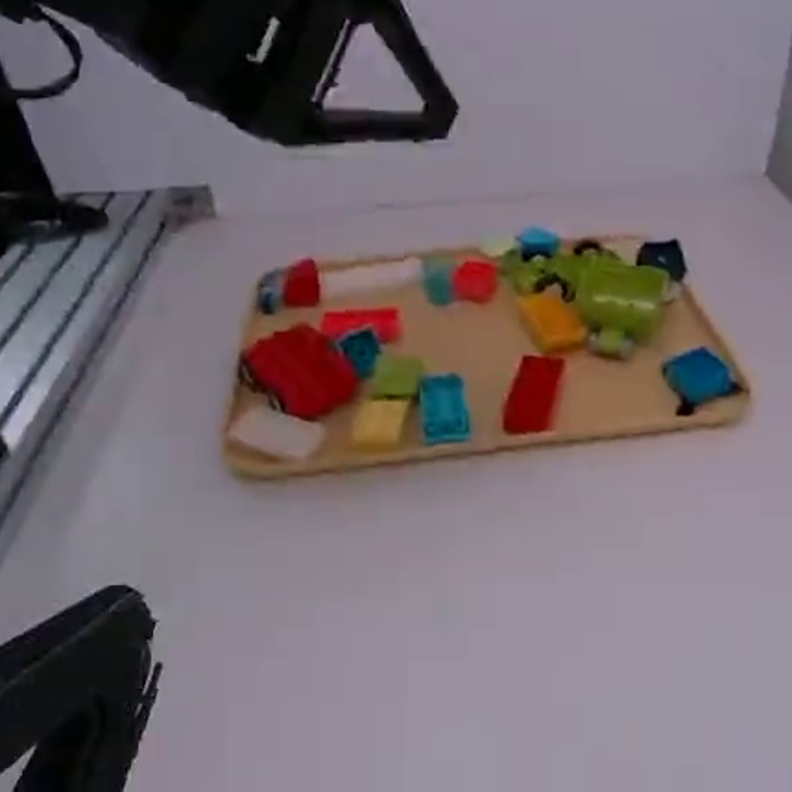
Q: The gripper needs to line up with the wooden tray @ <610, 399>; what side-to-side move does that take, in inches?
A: right by 3.2 in
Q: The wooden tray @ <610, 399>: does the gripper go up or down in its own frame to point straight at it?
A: down
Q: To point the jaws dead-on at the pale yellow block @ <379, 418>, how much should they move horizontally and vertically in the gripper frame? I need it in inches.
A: left by 3.2 in, down by 7.1 in
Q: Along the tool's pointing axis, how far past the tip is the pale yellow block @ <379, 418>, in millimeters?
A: roughly 358 mm
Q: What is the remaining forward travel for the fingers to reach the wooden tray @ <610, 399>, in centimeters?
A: roughly 39.5 cm
